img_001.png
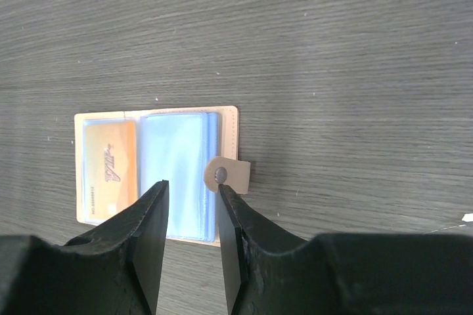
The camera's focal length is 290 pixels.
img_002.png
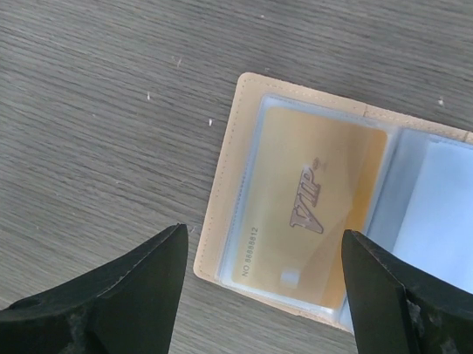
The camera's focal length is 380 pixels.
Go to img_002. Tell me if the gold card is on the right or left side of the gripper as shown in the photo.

right

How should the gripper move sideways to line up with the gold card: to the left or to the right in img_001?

left

